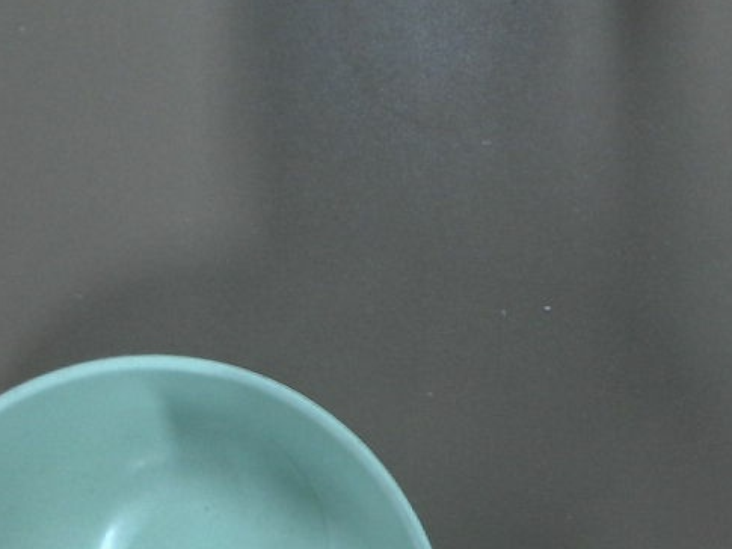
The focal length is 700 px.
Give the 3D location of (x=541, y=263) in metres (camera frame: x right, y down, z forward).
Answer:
(0.052, -0.003, 0.208)

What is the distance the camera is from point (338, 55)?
218 mm

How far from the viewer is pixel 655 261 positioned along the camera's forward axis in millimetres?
206

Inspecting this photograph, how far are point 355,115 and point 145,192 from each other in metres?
0.068

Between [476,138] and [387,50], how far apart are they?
3.9 centimetres

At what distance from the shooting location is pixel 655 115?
21.1 cm

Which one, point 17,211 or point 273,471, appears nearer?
point 273,471

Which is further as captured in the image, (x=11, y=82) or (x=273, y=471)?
(x=11, y=82)

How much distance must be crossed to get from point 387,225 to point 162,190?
70 mm

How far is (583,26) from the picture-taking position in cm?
21.6

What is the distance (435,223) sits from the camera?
8.29 inches

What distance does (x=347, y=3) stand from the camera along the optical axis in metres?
0.220

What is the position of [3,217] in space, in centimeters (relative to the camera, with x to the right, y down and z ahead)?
(-11.1, -1.7, 21.7)

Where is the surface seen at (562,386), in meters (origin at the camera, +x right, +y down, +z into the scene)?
(0.058, 0.033, 0.203)

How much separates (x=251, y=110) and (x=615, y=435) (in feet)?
0.480

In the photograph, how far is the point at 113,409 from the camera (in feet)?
0.576

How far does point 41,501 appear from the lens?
0.184 m

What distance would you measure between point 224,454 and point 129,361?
0.155 ft

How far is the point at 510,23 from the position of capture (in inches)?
8.54

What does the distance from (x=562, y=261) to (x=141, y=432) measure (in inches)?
5.07
